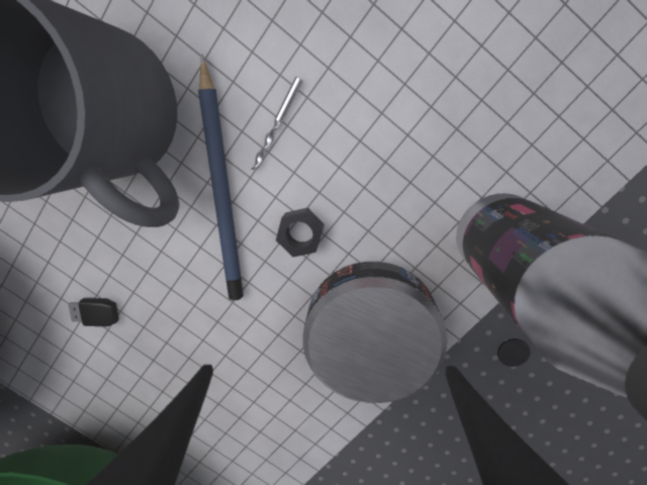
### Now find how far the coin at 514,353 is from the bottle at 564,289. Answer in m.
0.148 metres

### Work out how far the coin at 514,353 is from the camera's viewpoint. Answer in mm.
252 millimetres

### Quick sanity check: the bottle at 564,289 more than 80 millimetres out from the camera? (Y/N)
Y

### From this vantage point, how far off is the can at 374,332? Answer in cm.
21.8 centimetres

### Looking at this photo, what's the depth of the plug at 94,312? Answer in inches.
10.2 inches

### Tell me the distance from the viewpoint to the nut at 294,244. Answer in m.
0.234 metres

